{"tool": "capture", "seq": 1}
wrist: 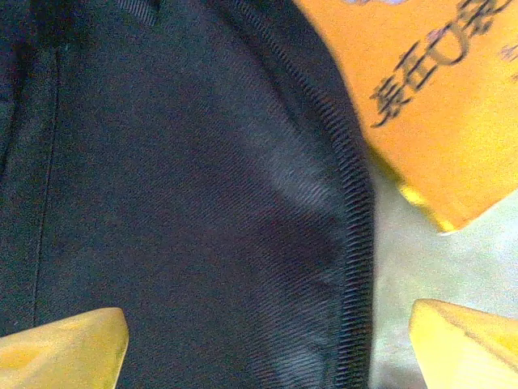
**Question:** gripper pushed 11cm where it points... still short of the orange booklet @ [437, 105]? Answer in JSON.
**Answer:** {"value": false}

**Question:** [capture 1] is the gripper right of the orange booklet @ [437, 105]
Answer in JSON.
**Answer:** {"value": false}

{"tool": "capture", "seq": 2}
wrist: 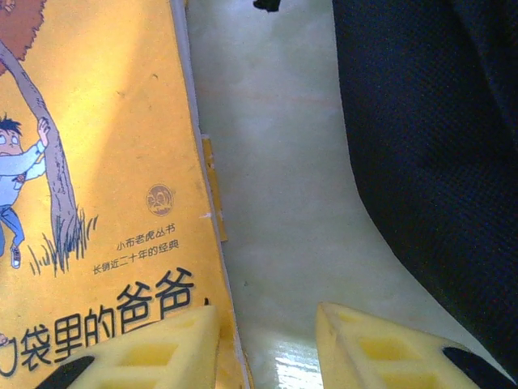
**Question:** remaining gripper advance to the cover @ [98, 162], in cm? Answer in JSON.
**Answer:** {"value_cm": 3.2}

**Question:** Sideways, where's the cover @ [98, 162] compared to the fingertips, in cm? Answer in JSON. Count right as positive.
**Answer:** {"right_cm": -5.7}

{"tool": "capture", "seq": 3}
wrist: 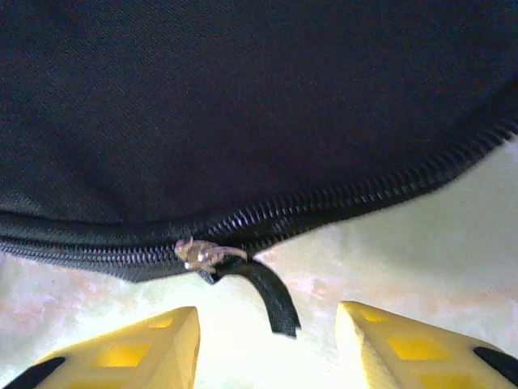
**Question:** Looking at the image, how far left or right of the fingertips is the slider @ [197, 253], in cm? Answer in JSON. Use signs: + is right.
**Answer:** {"right_cm": -1.8}

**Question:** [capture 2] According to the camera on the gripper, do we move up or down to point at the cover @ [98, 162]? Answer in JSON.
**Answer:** {"value": "up"}

